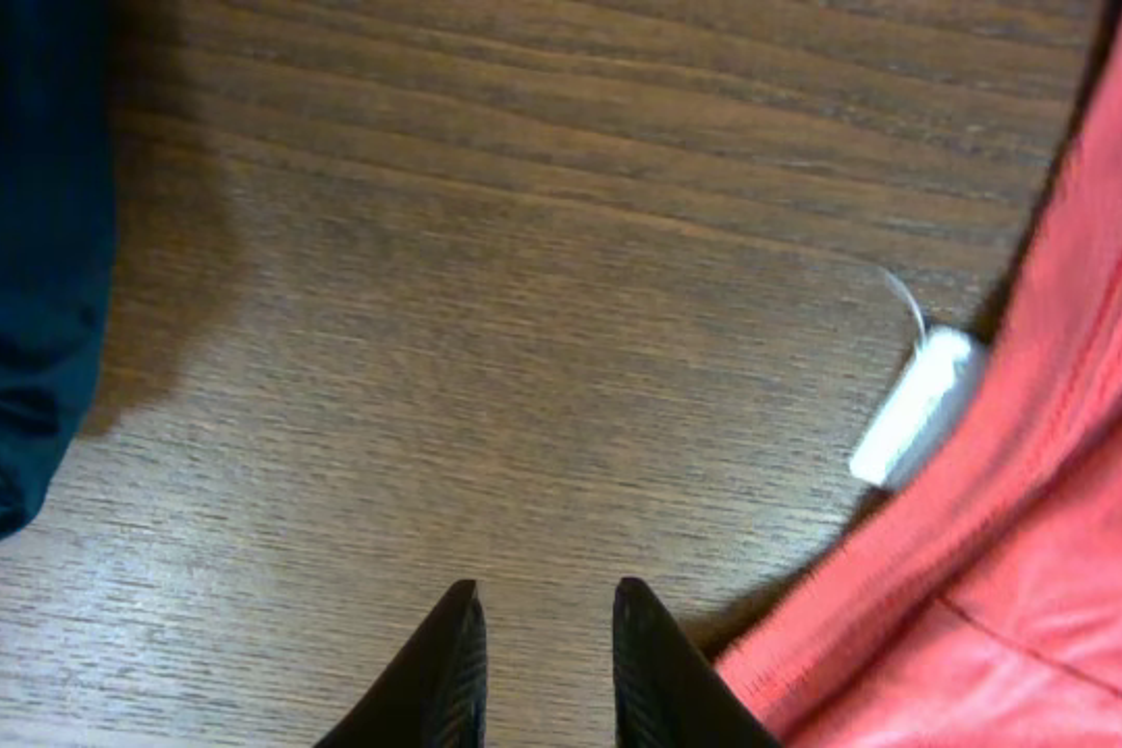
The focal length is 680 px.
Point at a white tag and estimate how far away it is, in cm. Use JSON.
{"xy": [919, 414], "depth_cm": 13.1}
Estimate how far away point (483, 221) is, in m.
0.122
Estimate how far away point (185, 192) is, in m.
0.123
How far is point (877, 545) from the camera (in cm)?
13.8
